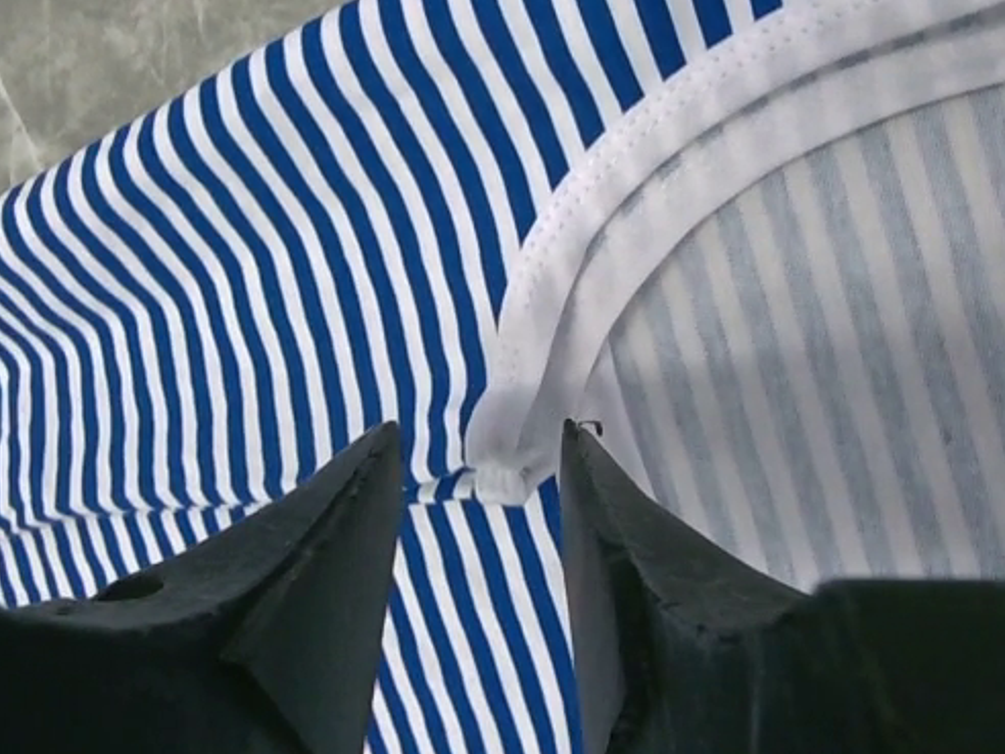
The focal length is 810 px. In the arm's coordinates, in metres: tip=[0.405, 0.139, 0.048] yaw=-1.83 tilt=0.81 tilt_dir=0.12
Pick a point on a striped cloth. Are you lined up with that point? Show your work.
Striped cloth: pixel (111, 362)
Where the gripper would land if lowered vertically: (525, 419)
Error right in the image ≈ -0.119 m
Error up in the image ≈ 0.006 m
Image right, in the arm's axes = (cos(yaw), sin(yaw)) = (cos(-1.83), sin(-1.83)) = (-0.256, -0.967)
Image up, in the arm's axes = (-sin(yaw), cos(yaw)) = (0.967, -0.256)
Move = error right * image right + error up * image up = -0.119 * (-0.256, -0.967) + 0.006 * (0.967, -0.256) = (0.036, 0.114) m
Target = tip + move = (0.405, 0.139) + (0.036, 0.114) = (0.441, 0.253) m
Distance to move = sqrt(0.036^2 + 0.114^2) = 0.120 m
Lined up (within 0.02 m)? 0.120 >= 0.02, so no
